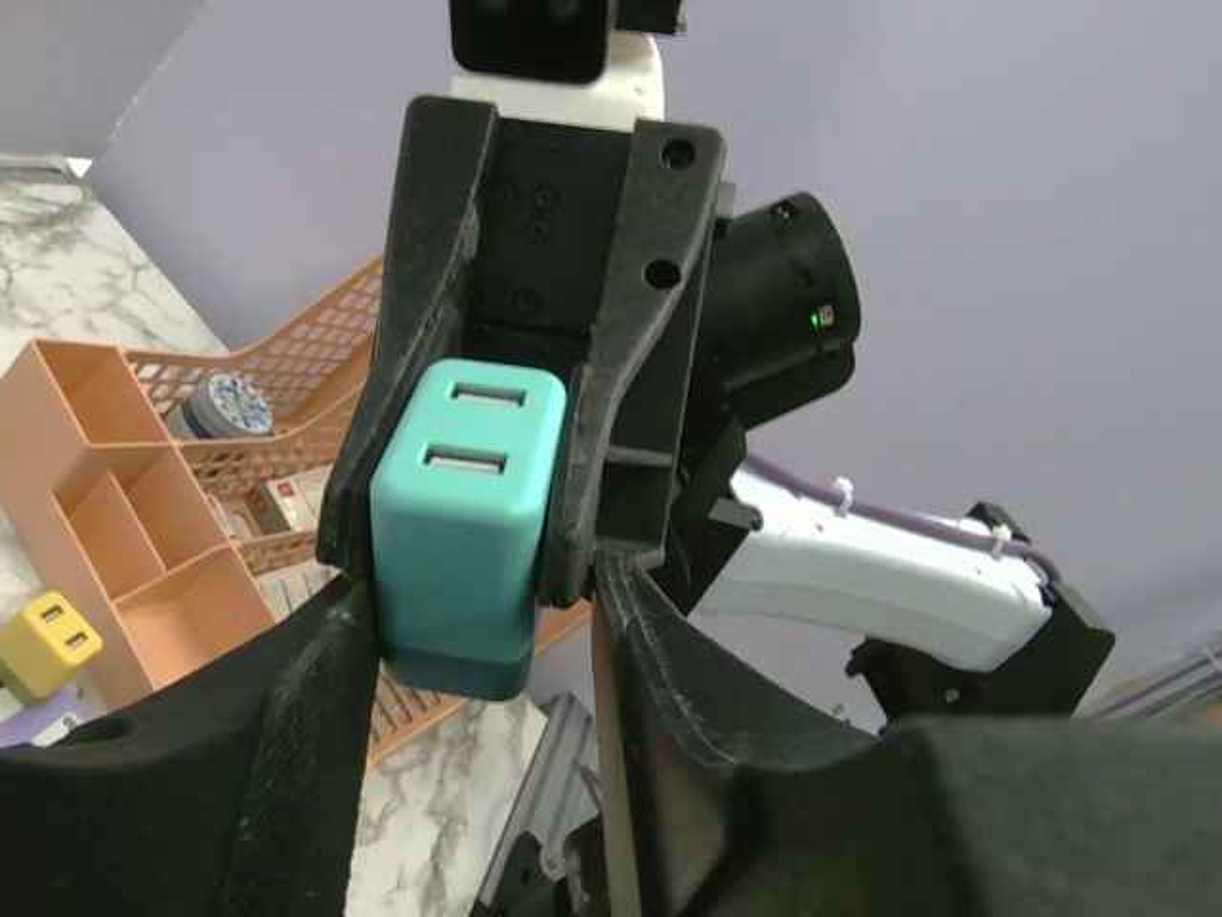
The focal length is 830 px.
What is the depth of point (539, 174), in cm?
19.8
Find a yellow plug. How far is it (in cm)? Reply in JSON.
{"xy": [44, 640], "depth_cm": 40.0}
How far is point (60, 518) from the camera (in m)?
0.493
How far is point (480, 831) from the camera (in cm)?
66.6
